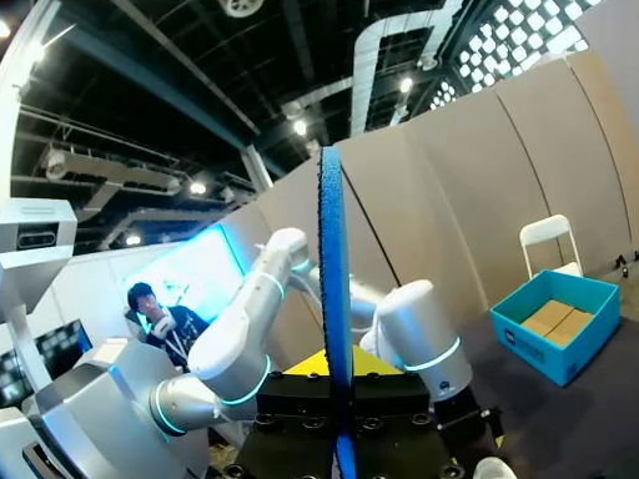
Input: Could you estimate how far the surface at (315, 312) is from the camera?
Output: Estimated at 2137 millimeters.
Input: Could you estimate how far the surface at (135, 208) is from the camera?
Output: Estimated at 4955 millimeters.
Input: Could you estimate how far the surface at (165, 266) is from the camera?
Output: Estimated at 1891 millimeters.
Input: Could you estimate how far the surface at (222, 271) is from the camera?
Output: Estimated at 1994 millimeters.
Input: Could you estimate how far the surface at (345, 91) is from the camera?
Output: Estimated at 5456 millimeters.
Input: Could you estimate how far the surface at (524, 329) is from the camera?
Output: Estimated at 525 millimeters.
